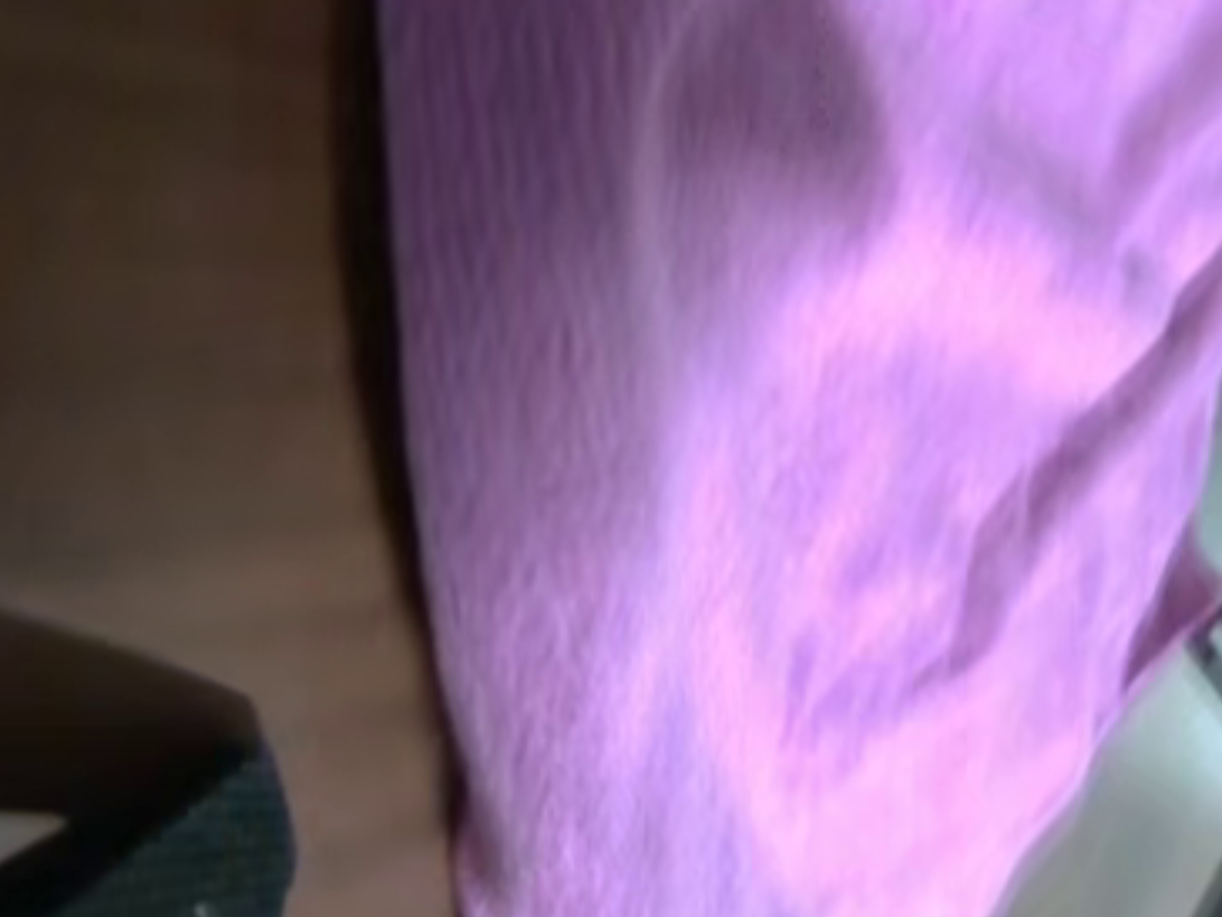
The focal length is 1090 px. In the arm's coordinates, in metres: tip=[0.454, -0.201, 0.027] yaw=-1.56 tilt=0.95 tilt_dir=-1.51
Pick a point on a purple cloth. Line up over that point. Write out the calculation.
Purple cloth: pixel (830, 45)
Going straight down, the gripper lands at: (542, 677)
Error right in the picture ≈ 0.045 m
Error up in the picture ≈ 0.058 m
Picture right, in the arm's axes = (cos(yaw), sin(yaw)) = (cos(-1.56), sin(-1.56)) = (0.011, -1.000)
Picture up, in the arm's axes = (-sin(yaw), cos(yaw)) = (1.000, 0.011)
Move = error right * picture right + error up * picture up = 0.045 * (0.011, -1.000) + 0.058 * (1.000, 0.011) = (0.058, -0.044) m
Target = tip + move = (0.454, -0.201) + (0.058, -0.044) = (0.512, -0.245) m
Length of the move = sqrt(0.058^2 + (-0.044)^2) = 0.073 m
Lined up before moving (within 0.02 m)? 0.073 >= 0.02, so no
